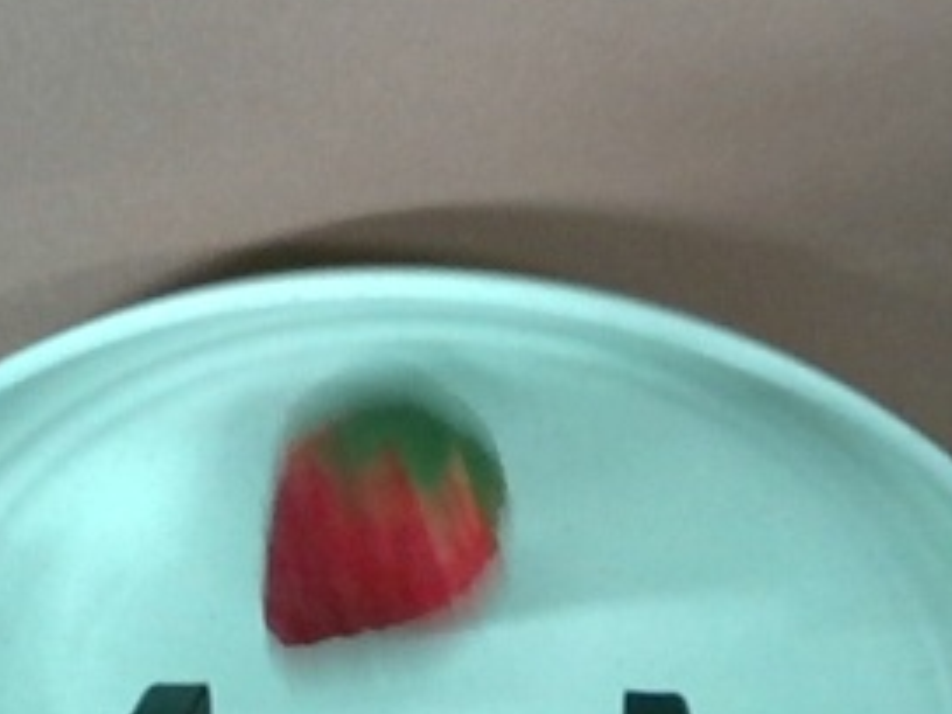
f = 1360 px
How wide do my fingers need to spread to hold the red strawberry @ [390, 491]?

That'd be about 3.2 cm.

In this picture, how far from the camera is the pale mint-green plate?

Looks like 19.1 cm.

